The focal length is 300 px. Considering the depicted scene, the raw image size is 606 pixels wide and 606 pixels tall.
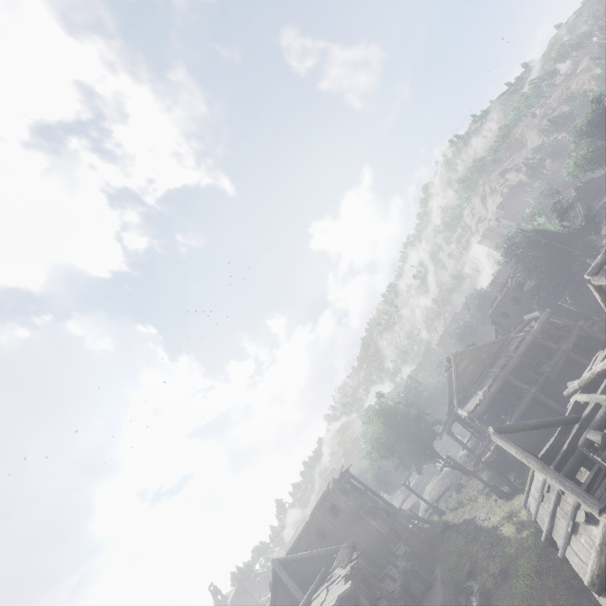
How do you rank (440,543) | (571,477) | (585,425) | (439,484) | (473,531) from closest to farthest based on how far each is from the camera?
(571,477) → (585,425) → (473,531) → (440,543) → (439,484)

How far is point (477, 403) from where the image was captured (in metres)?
27.6

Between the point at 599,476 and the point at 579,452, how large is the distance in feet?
8.25

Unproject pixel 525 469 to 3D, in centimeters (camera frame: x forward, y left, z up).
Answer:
(2262, -1665, -1241)

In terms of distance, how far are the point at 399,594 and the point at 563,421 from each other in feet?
41.2

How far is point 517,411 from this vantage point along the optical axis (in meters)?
24.4

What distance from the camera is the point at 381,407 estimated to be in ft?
123

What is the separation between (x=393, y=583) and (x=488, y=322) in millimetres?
74845

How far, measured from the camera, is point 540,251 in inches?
1244

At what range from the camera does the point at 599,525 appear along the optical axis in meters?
10.1

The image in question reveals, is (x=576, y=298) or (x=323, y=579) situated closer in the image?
(x=323, y=579)

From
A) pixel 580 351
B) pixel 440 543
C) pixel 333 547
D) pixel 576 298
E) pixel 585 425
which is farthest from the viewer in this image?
pixel 576 298

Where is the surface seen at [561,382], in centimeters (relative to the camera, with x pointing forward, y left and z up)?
(2591, -2206, -676)

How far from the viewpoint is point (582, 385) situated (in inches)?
679

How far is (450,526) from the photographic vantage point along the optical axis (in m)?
28.1

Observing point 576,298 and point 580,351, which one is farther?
point 576,298

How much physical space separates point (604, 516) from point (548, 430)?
60.9ft

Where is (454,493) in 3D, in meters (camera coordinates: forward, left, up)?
(33.75, -16.93, -21.25)

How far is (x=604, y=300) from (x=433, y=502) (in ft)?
118

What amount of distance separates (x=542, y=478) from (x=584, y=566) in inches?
261

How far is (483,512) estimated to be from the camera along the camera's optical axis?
24.9 metres

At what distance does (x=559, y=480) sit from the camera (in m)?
11.6

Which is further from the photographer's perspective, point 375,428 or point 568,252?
point 375,428
